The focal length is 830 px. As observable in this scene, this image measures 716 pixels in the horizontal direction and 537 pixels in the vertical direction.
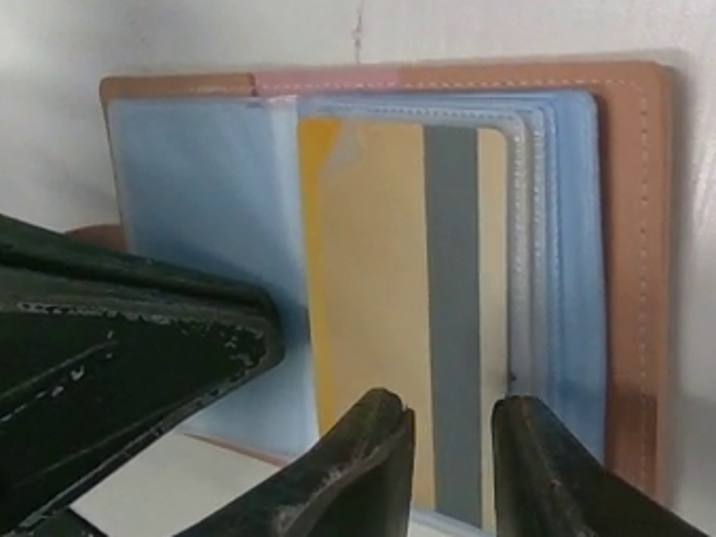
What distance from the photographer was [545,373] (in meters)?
0.16

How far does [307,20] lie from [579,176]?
0.08m

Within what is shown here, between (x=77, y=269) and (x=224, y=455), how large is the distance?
80mm

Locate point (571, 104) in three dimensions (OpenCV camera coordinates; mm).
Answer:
(39, -30, 148)

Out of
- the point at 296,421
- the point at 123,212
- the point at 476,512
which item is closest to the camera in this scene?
the point at 476,512

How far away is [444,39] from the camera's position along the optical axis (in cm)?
16.9

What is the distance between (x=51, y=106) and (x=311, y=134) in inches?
4.35

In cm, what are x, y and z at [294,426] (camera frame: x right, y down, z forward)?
(-1.6, 4.1, 21.9)

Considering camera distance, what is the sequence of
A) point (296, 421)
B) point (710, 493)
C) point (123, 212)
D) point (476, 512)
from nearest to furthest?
point (710, 493) < point (476, 512) < point (296, 421) < point (123, 212)

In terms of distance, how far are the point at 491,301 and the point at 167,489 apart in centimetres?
15.2

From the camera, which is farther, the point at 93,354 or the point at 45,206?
the point at 45,206

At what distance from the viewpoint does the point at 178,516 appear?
0.27 metres

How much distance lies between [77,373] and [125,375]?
10 millimetres

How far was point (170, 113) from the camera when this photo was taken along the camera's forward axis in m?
0.23

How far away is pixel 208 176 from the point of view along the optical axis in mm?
217

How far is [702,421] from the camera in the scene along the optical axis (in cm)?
15.0

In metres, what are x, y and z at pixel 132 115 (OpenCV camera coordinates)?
(-0.060, -0.041, 0.236)

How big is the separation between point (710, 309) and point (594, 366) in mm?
24

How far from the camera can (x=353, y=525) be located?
8.6 cm

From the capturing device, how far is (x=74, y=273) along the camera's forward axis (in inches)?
7.67

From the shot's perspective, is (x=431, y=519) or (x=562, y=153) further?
(x=431, y=519)

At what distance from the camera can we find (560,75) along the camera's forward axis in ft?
0.50

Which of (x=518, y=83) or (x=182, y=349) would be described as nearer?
(x=518, y=83)
